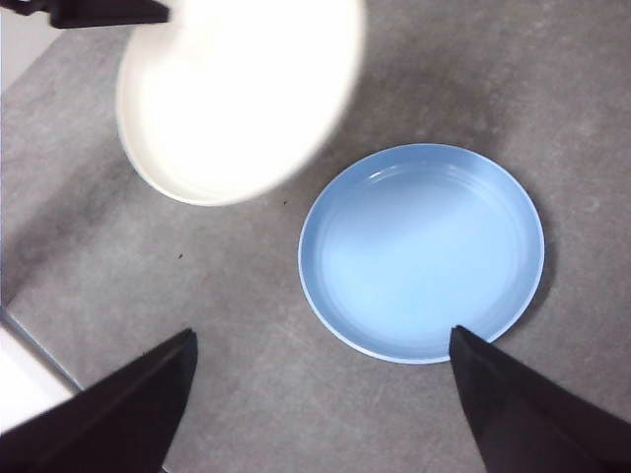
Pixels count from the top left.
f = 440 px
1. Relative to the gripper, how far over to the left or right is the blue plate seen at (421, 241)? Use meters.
0.086 meters to the right.
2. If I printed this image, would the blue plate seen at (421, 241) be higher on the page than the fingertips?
Yes.
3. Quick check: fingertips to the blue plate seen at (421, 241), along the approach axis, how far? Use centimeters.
Approx. 25.7 centimeters.
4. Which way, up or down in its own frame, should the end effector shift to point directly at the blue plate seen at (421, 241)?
Down.
